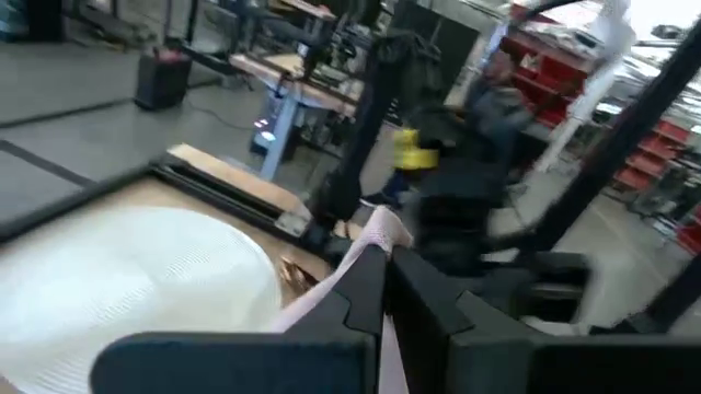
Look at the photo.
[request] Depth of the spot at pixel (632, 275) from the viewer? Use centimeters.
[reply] Approximately 354.8 cm.
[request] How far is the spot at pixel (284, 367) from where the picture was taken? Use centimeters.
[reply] Roughly 3.5 cm from the viewpoint.
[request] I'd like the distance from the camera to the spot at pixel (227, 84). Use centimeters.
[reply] Close to 373.3 cm.
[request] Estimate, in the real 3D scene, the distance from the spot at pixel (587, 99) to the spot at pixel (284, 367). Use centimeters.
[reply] It comes to 523.4 cm.
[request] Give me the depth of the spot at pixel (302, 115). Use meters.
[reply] Looks like 2.301 m.
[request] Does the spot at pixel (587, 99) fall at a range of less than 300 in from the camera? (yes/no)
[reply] yes
